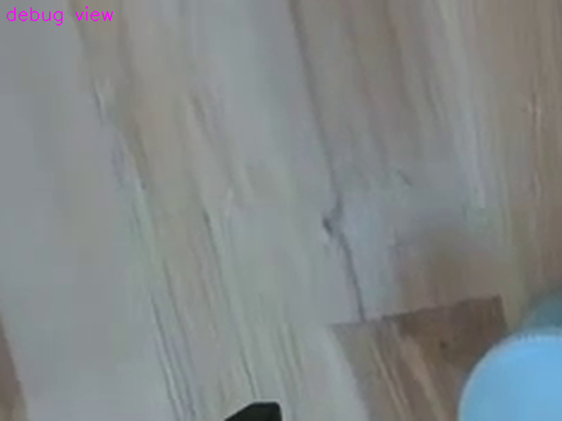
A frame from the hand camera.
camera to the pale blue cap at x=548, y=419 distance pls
approx. 10.3 centimetres

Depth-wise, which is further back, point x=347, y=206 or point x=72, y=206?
point x=72, y=206

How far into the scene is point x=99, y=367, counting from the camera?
approx. 20.8 centimetres

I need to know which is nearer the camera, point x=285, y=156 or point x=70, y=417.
point x=285, y=156

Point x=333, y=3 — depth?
approx. 17.8 centimetres

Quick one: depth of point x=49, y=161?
approx. 20.9 centimetres

